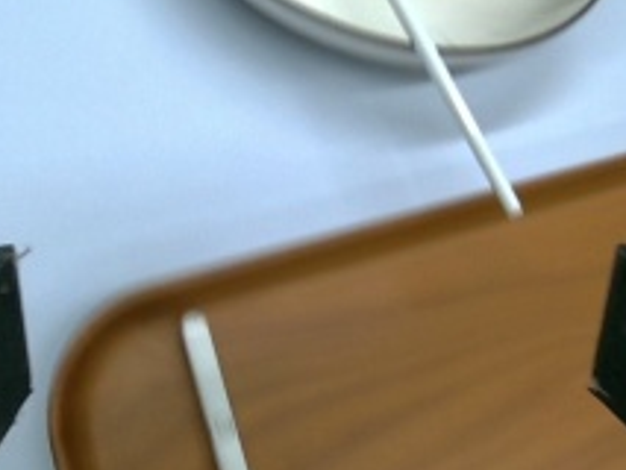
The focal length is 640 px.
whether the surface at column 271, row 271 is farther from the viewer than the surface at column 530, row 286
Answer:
No
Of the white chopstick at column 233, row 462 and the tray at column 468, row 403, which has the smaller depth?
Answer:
It looks like the white chopstick is nearer.
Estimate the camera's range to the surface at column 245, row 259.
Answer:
Estimated at 17.5 cm.
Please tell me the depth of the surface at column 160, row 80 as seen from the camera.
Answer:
It's about 20.8 cm away.
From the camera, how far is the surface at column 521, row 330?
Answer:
About 20.1 cm.
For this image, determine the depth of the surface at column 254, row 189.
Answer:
About 20.1 cm.
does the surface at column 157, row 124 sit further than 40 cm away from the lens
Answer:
No
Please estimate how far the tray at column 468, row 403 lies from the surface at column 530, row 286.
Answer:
I'd say 4.7 cm.
